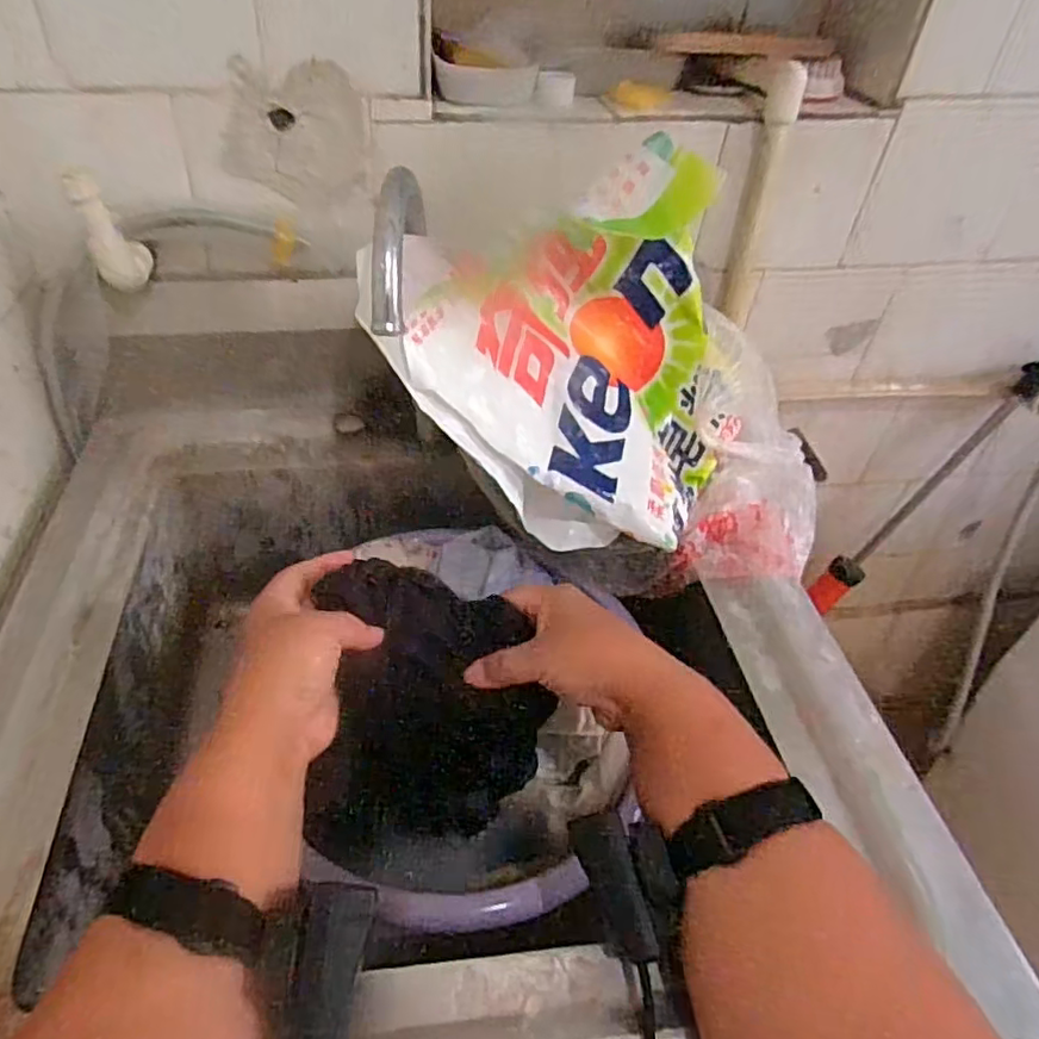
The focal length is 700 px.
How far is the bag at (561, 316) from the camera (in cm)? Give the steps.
Edges: (660, 130), (660, 550)
Real size ≈ 33.0 cm
Size in the image = 550 - 130 = 420 px
Depth = focal length · real size / size in the image = 700 · 33.0 / 420 = 55.0 cm
